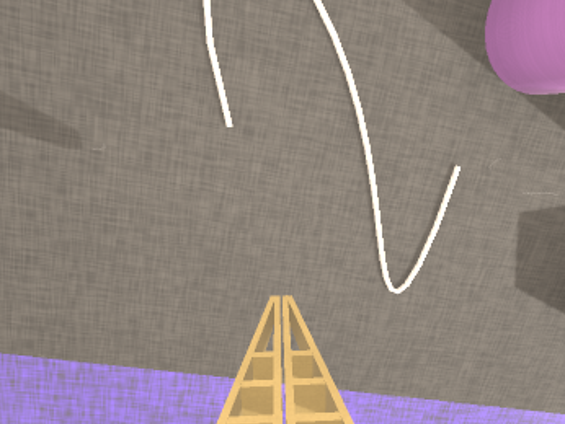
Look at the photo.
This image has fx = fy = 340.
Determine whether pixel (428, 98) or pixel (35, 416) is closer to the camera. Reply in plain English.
Pixel (428, 98), I think.
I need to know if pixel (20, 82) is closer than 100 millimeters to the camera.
No.
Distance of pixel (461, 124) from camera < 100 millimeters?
No.
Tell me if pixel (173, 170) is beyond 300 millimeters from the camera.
No.
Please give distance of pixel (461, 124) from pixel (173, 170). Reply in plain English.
Somewhere around 159 millimeters.
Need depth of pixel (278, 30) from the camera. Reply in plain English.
Around 169 millimeters.
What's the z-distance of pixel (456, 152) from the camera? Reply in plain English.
191 millimeters from the camera.
